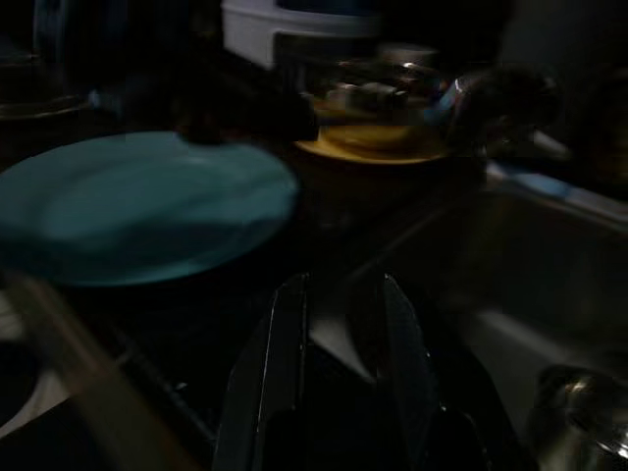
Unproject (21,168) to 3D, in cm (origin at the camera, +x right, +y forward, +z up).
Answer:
(-21.3, 28.8, 4.4)

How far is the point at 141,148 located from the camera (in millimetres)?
341

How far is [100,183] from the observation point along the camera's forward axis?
28.3cm

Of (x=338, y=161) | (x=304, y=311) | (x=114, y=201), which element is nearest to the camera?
(x=304, y=311)

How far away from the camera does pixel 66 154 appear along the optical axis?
0.31 metres

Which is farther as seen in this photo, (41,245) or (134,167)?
(134,167)

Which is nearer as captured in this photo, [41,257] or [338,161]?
[41,257]

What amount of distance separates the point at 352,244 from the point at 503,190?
0.806 ft

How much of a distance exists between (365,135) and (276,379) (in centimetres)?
33.3

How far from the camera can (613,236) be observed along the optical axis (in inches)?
15.98

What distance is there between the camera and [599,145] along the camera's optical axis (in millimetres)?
444

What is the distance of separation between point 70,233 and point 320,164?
0.22m

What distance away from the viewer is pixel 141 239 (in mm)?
233

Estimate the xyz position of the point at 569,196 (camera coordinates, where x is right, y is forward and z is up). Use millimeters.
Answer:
(282, 432, 35)

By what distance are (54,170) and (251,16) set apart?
33.1 centimetres

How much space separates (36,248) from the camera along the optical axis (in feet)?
0.70

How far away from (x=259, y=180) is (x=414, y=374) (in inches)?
9.78

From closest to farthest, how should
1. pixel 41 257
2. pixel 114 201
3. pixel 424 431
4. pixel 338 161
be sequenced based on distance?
pixel 424 431 < pixel 41 257 < pixel 114 201 < pixel 338 161

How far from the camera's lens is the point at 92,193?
0.887 ft

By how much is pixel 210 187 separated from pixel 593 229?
39.4 cm

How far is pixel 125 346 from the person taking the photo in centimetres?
17.3

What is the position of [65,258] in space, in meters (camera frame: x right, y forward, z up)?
(-0.131, 0.208, -0.016)

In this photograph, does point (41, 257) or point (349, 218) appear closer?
point (41, 257)
